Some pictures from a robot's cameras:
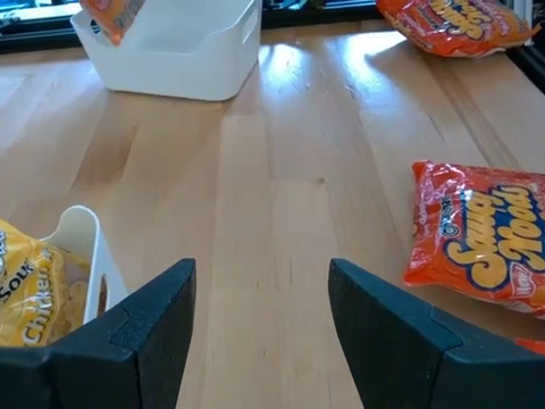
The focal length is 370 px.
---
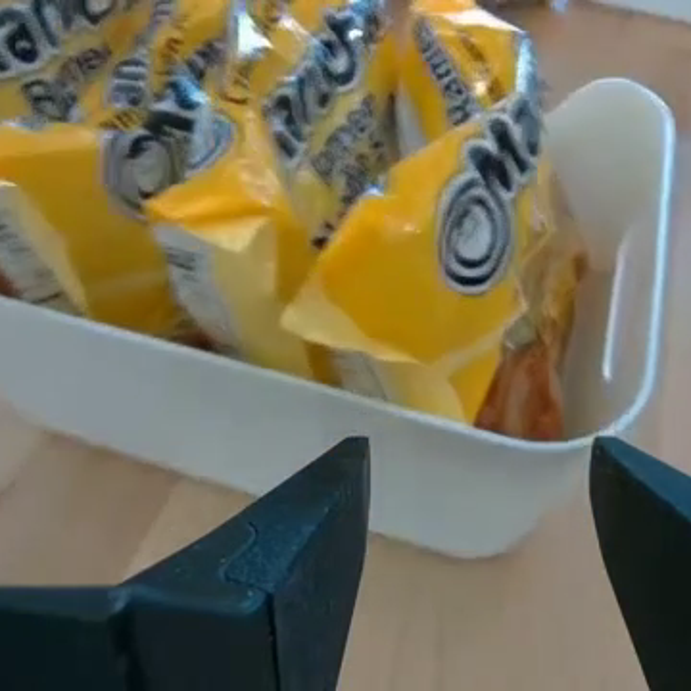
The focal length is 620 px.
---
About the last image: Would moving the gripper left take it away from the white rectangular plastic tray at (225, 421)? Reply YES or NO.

NO

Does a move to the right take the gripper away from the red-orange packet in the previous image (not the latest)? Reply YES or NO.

NO

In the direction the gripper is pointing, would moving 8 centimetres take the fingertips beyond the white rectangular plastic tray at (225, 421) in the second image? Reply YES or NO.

YES

